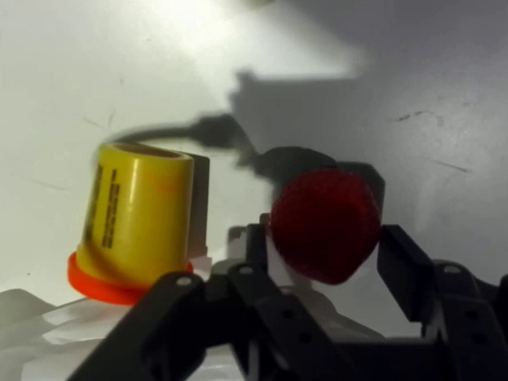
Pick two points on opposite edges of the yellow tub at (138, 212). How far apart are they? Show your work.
Physical size ≈ 4.1 cm
Edge pixels: (87, 212), (189, 239)
Apparent size = √((189 − 87)² + (239 − 212)²) = 106 px
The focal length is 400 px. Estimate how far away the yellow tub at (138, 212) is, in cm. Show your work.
Depth = focal length × physical size / apparent size = 400 × 4.1 / 106 = 15.5 cm
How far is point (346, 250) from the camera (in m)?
0.15
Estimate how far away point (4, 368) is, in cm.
16.7
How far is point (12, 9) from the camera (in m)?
0.17
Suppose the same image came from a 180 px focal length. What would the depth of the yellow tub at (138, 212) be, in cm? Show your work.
Depth = focal length × physical size / apparent size = 180 × 4.1 / 106 = 7.0 cm
